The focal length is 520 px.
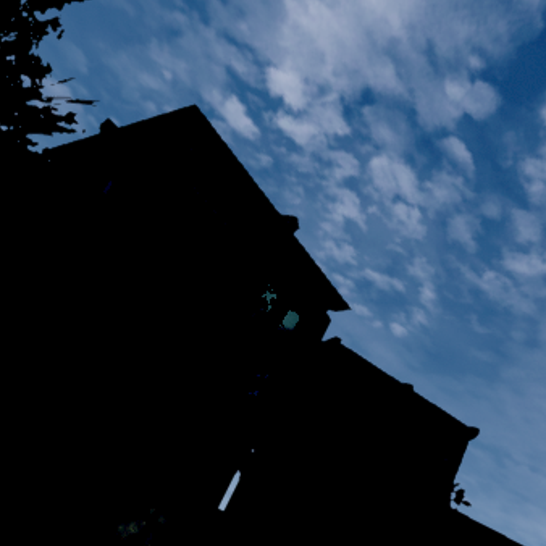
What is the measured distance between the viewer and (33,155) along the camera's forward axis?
950 cm

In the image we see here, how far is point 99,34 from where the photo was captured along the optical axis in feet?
273

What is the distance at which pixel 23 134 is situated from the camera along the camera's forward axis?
32.4 feet

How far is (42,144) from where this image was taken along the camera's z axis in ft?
269
